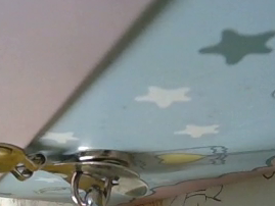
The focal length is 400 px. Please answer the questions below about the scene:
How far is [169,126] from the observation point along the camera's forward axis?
2.76 inches

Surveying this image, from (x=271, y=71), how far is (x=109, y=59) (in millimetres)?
20

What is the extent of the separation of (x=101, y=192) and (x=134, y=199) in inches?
1.82

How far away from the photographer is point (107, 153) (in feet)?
0.28

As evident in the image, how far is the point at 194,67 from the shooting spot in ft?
0.17

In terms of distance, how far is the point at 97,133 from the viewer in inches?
2.97

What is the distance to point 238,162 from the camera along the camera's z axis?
9.0 centimetres

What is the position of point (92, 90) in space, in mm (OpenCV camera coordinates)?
(-6, -2, 57)

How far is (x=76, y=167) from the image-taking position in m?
0.09

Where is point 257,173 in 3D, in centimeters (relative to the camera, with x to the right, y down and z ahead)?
(2.9, 1.7, 9.8)

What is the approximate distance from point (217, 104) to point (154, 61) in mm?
15

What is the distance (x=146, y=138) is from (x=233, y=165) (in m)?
0.03

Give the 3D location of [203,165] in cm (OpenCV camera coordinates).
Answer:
(1.5, 1.4, 9.2)

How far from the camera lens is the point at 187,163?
0.298 feet

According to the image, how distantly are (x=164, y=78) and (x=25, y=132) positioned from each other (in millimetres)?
36

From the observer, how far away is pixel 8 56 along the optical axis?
5.0cm

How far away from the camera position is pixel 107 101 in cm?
6.1

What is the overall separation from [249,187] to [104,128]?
48 mm
